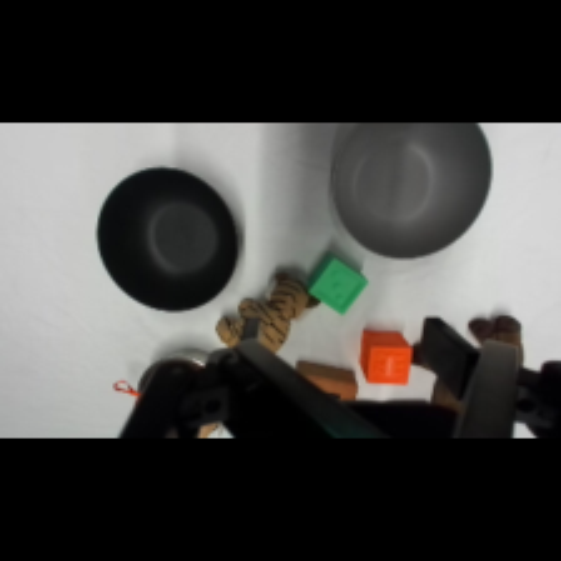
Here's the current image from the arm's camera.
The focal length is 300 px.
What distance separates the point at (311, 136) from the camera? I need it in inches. 15.5 inches
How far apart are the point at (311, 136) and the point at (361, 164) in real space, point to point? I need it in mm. 75 millimeters
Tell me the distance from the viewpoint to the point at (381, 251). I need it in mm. 384 millimeters
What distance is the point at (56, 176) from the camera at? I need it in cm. 41.9 centimeters
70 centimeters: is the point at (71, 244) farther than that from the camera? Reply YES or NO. NO
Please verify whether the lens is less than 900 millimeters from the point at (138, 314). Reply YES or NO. YES
